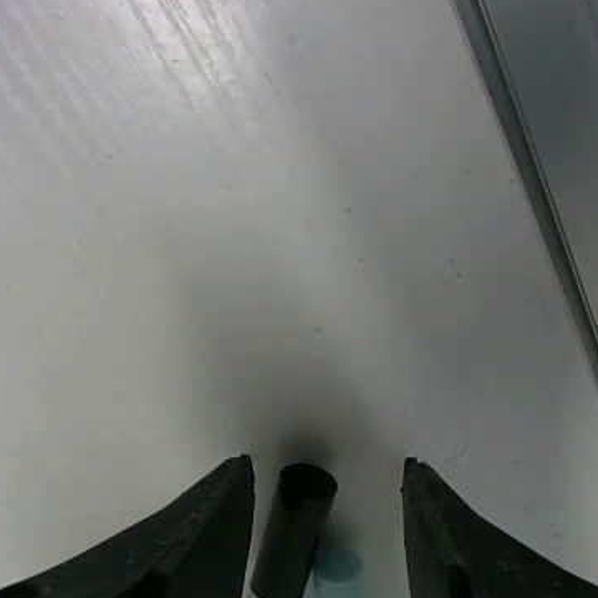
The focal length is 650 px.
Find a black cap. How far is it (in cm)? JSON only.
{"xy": [305, 494], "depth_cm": 15.1}
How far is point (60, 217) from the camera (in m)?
0.129
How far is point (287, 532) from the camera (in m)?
0.152
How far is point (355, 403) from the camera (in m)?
0.152
